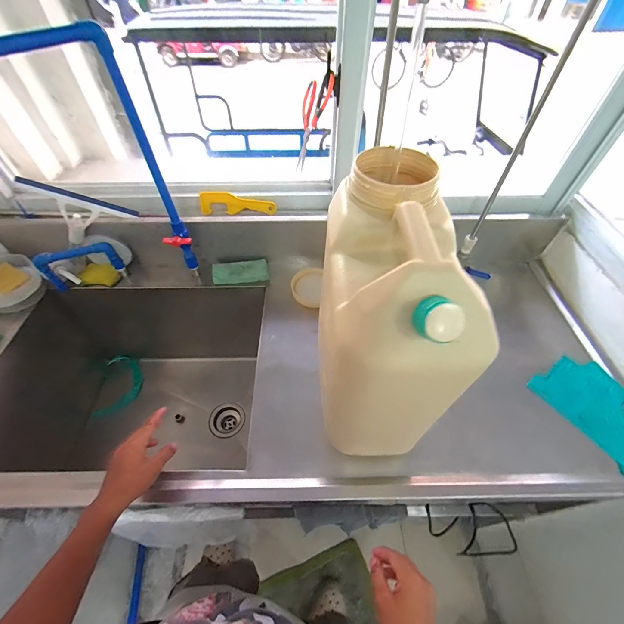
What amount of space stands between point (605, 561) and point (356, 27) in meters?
1.243

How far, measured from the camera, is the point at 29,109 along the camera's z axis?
92.6 centimetres

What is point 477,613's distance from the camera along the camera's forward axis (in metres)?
1.048

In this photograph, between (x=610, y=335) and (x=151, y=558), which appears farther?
(x=151, y=558)

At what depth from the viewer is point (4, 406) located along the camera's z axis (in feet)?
2.290

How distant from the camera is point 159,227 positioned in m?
0.795

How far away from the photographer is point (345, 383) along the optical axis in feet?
1.230

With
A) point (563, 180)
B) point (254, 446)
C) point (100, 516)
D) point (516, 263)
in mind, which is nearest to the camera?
point (100, 516)

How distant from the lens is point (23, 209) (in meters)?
0.815

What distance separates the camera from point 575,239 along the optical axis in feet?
2.591

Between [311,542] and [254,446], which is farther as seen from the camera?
[311,542]

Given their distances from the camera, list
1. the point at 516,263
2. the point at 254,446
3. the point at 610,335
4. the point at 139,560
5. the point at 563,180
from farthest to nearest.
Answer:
the point at 139,560 > the point at 516,263 > the point at 563,180 > the point at 610,335 > the point at 254,446

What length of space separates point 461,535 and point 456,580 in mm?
139

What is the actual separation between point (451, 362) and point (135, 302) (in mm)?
1057

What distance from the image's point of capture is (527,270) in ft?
3.016

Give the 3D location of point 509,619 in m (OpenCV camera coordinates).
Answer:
(0.647, 1.006, 1.013)

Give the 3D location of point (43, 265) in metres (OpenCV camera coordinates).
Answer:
(-0.657, -0.113, 0.757)

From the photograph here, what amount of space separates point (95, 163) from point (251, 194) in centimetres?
63.5

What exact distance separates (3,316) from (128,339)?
354 mm

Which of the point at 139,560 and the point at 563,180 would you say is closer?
the point at 563,180

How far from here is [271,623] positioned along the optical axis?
465 mm

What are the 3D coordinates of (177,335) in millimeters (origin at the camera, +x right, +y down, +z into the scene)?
(-491, 85, 1125)

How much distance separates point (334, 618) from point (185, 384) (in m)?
0.787
